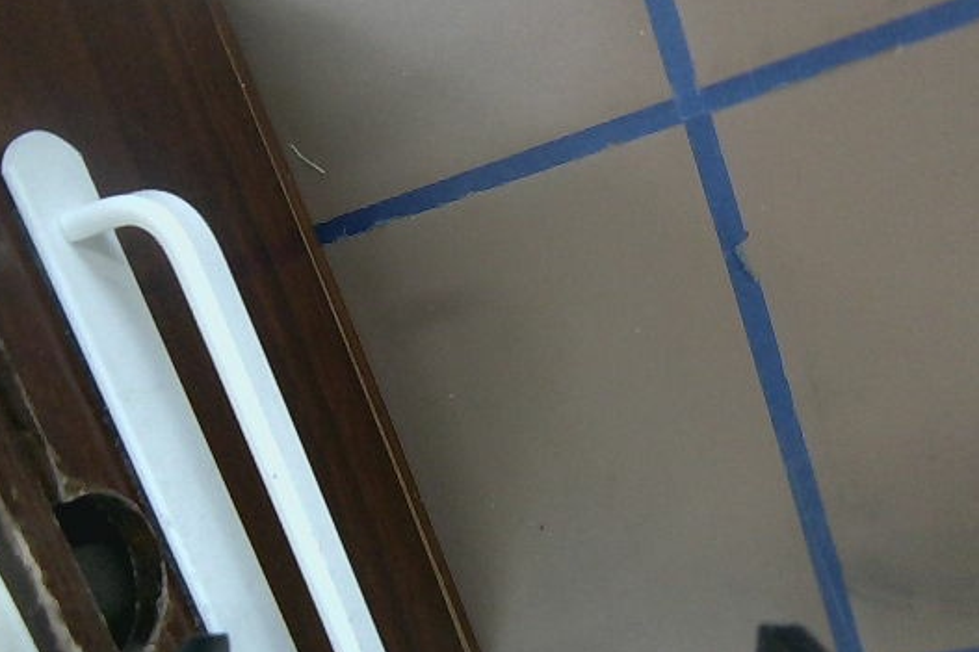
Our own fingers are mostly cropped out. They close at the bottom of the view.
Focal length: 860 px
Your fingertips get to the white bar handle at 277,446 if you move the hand 0.047 m left, 0.027 m up and 0.049 m forward.
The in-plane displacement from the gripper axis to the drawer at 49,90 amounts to 0.111 m left and 0.116 m up.
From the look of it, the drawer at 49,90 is 0.226 m from the camera.
